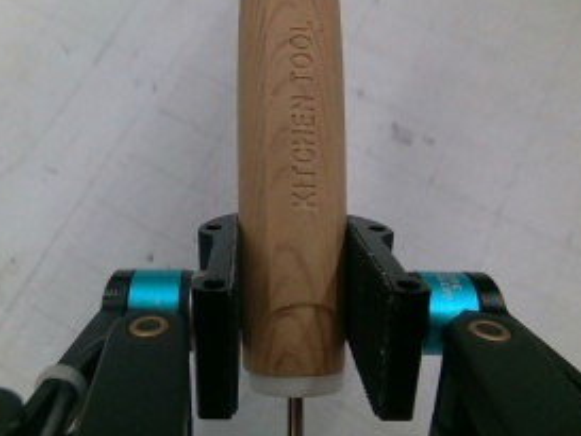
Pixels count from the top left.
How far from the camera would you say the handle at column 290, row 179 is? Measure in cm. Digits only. 8.7
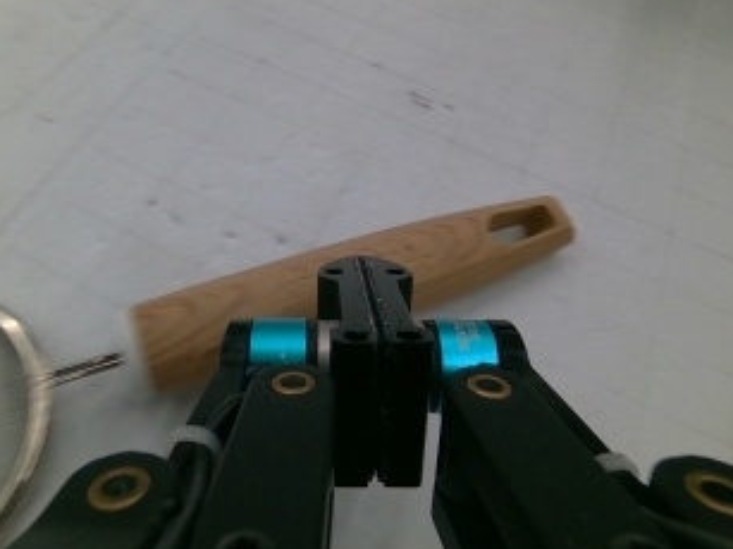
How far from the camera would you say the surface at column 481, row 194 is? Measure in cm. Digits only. 16.1
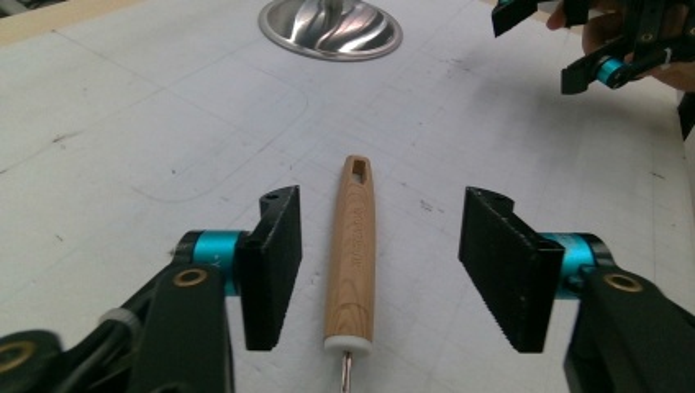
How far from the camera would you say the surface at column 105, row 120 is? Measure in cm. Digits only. 23.5
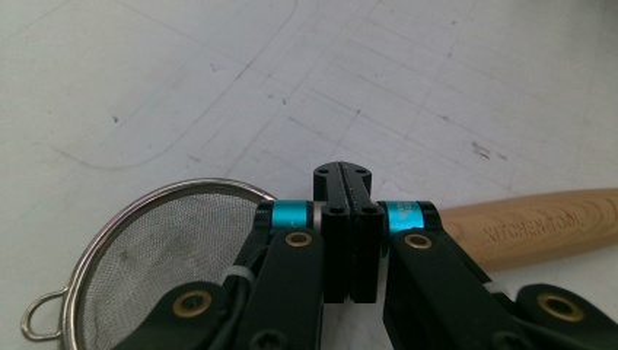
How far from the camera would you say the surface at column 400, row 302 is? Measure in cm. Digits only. 6.5
